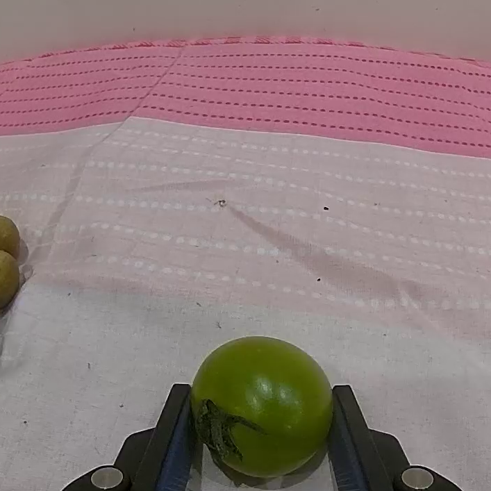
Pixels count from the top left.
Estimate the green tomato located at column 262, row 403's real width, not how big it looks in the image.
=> 3.5 centimetres
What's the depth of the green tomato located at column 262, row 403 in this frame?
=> 9.6 centimetres
